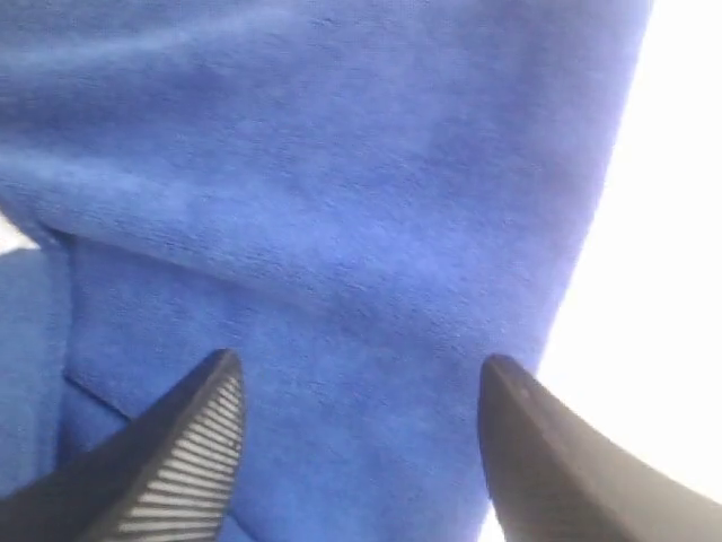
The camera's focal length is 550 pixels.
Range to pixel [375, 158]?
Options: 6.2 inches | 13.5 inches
6.2 inches
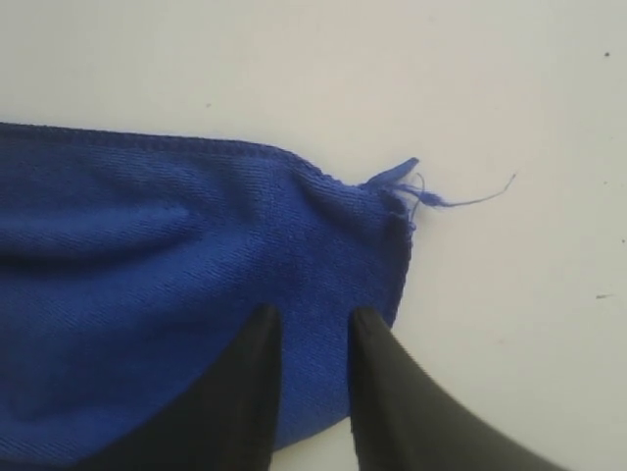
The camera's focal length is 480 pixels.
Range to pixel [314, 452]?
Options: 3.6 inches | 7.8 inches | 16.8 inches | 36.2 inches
7.8 inches
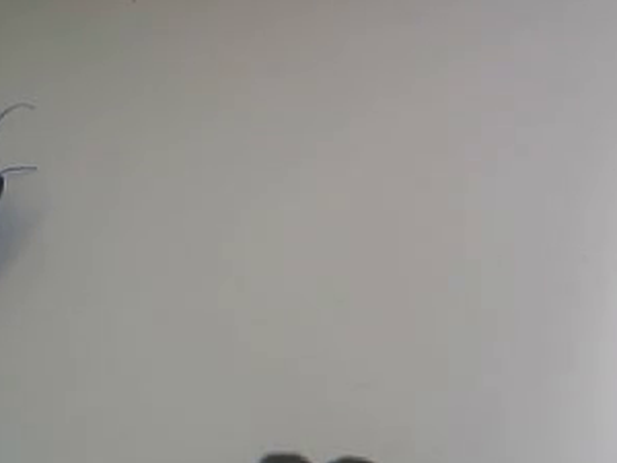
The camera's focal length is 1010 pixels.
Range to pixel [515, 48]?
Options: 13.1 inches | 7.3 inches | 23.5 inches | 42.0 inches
23.5 inches
